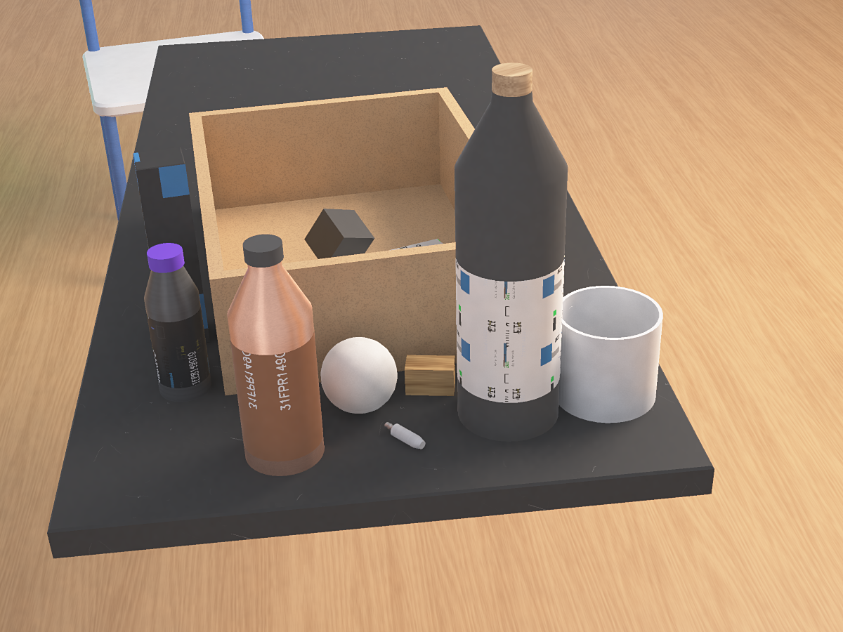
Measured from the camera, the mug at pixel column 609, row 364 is 39.3 in away.
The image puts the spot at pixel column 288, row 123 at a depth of 54.0 in.
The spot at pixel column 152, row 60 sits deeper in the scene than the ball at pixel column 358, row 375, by 72.0 in.
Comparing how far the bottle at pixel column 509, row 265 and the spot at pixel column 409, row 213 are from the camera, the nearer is the bottle at pixel column 509, row 265.
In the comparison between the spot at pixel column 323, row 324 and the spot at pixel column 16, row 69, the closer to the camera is the spot at pixel column 323, row 324.
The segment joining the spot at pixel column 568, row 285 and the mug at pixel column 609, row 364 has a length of 9.8 in.
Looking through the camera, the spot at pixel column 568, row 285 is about 48.7 in away.
